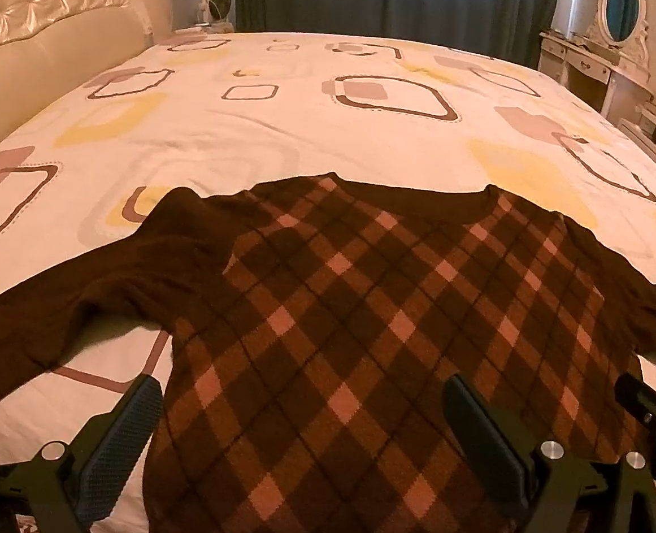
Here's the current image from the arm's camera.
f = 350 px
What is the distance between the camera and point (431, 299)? It's about 26.1 centimeters away.
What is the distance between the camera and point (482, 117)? It's about 59.6 centimeters away.
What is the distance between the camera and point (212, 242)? It's about 27.0 centimeters away.
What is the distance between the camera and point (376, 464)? It's about 17.1 centimeters away.
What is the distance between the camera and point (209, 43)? It's about 113.2 centimeters away.
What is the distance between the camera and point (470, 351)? It's about 23.0 centimeters away.
